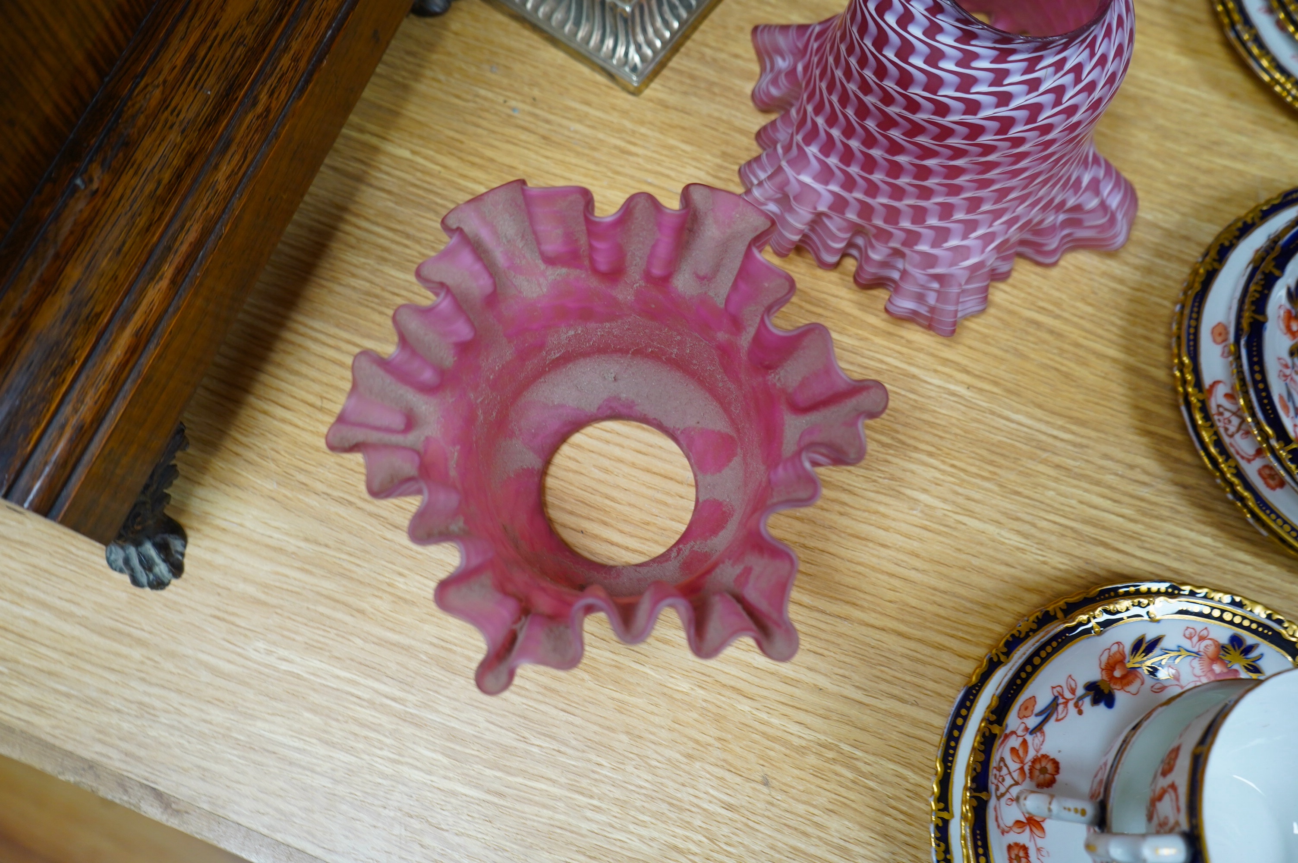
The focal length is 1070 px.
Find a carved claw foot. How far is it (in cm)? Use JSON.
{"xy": [152, 528], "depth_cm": 39.3}
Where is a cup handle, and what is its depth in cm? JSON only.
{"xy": [1138, 848], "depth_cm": 29.5}
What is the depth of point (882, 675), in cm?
39.5
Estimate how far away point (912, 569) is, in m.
0.403
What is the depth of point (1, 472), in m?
0.325
